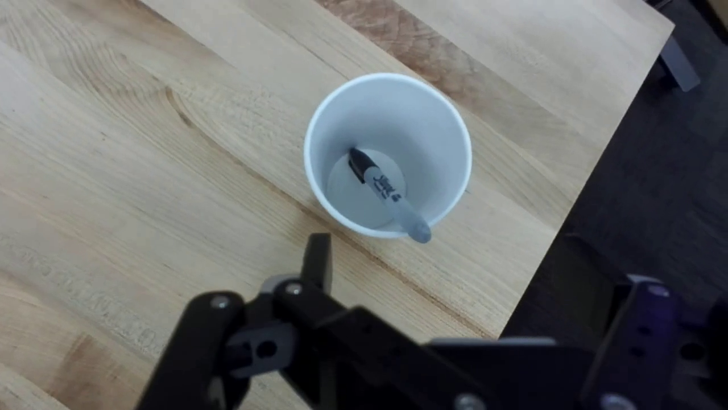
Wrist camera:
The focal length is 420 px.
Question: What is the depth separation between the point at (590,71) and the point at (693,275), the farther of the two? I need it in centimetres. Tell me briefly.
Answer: Estimated 98 centimetres.

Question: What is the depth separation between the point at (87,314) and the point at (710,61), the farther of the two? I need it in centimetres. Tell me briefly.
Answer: Estimated 120 centimetres.

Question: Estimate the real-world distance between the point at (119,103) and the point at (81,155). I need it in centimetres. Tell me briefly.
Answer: Best guess: 5 centimetres.

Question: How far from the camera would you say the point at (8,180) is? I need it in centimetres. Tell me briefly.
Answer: It's 29 centimetres away.

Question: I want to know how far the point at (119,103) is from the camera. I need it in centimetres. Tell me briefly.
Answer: 31 centimetres, roughly.

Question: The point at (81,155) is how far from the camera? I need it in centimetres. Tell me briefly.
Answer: Close to 30 centimetres.

